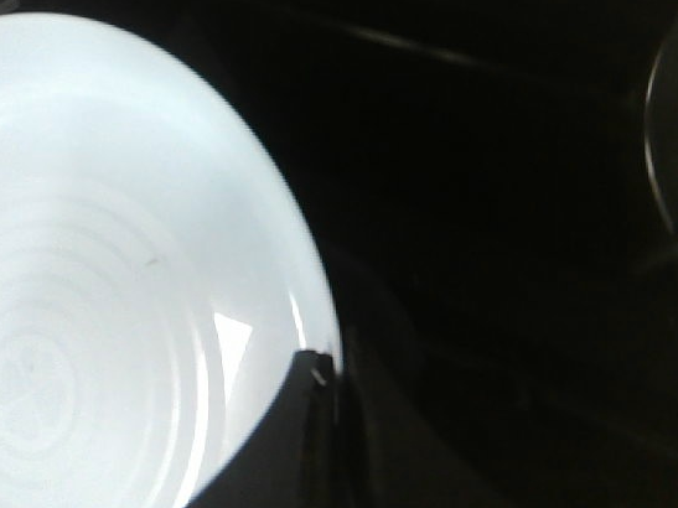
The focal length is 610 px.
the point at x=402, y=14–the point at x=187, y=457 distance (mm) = 176
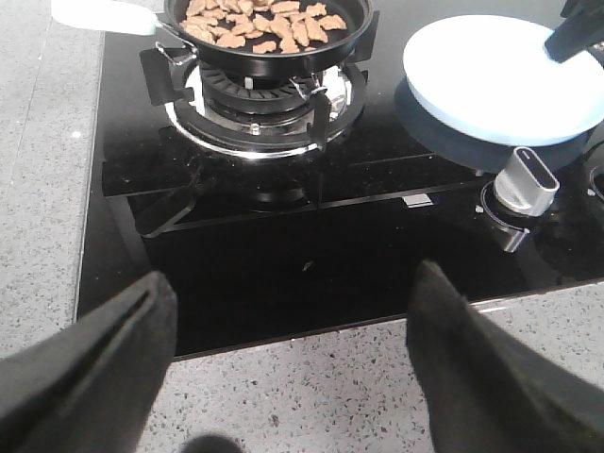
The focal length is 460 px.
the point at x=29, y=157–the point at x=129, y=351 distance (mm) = 352
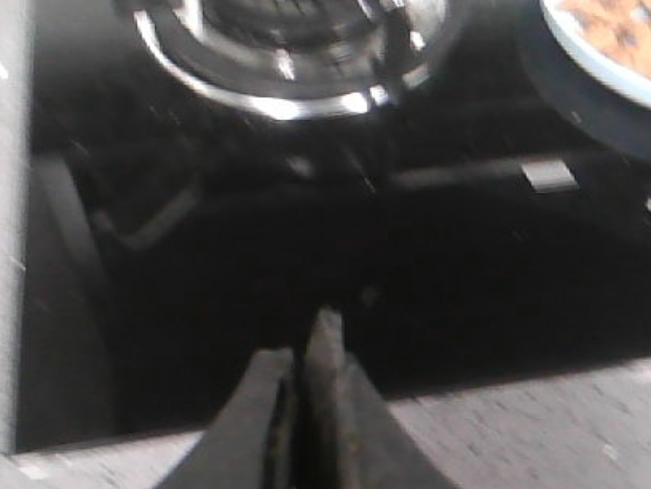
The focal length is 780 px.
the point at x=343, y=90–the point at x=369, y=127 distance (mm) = 22
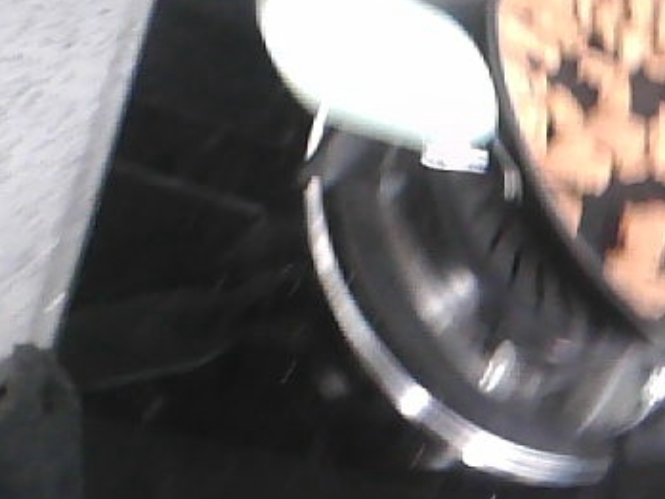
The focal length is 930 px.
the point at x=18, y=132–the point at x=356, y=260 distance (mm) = 103
